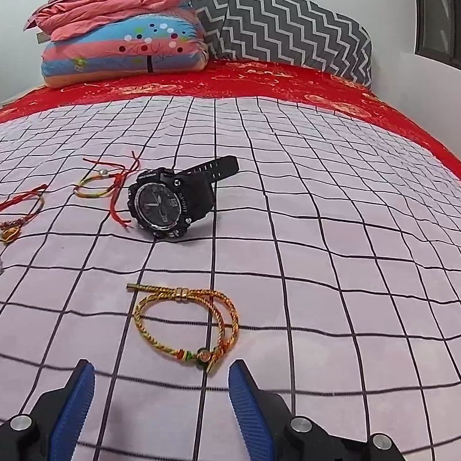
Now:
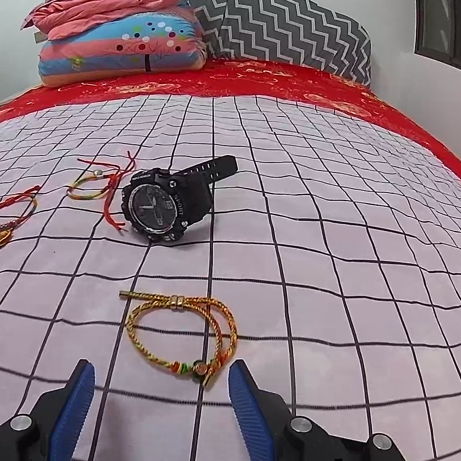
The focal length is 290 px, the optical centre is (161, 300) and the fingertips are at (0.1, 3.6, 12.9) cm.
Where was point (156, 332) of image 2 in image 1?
[161, 322]
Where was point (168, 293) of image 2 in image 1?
[173, 286]
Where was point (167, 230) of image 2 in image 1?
[172, 226]
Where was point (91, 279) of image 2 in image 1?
[99, 273]
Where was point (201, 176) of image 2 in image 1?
[204, 176]
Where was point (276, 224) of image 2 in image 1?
[276, 222]
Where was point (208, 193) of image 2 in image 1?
[211, 192]
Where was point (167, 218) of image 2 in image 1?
[172, 215]
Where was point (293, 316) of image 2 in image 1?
[291, 308]
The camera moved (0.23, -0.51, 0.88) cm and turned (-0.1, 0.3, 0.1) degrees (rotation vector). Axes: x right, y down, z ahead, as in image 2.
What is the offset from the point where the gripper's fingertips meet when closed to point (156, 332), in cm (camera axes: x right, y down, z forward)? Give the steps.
Same point in image 1: (161, 322)
Lens distortion: small
Without the rotation = (161, 322) rotated by (0.1, -0.3, -0.1) degrees = (160, 321)
Parallax in y = 321 − 332 = -11 px
Pixels from centre = 321 − 300 = 21 px
Depth = (focal length × move down − pixels from centre × move ahead) ÷ parallax = (290 × (-0.51) − 21 × 0.88) ÷ (-11) = (-147.9 − 18.48) ÷ (-11) = -166.38 ÷ (-11) = 15.1 cm
Right of the camera = (x − centre x) × depth ÷ focal length = (156 − 161) × 15.1 ÷ 290 = -0.3 cm
Down from the camera = (y − centre y) × depth ÷ focal length = (332 − 300) × 15.1 ÷ 290 = 1.7 cm
Offset = (right, down, depth) − fingertips = (-0.3, 1.7, 15.1) − (0.1, 3.6, 12.9) = (-0.4, -1.9, 2.2) cm
Between the fingers? no
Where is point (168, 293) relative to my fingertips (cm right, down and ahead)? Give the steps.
Same point in image 1: (173, 286)
Lens distortion: small
Without the rotation = (173, 286) rotated by (0.1, -0.3, -0.1) degrees = (171, 285)
Parallax in y = 285 − 293 = -8 px, too small to triangulate
Depth ≈ 17.7 cm
Right of the camera = (x − centre x) × depth ÷ focal length = (168 − 161) × 17.7 ÷ 290 = 0.4 cm
Down from the camera = (y − centre y) × depth ÷ focal length = (293 − 300) × 17.7 ÷ 290 = -0.4 cm
Offset = (right, down, depth) − fingertips = (0.4, -0.4, 17.7) − (0.1, 3.6, 12.9) = (0.3, -4.0, 4.8) cm
Between the fingers? no
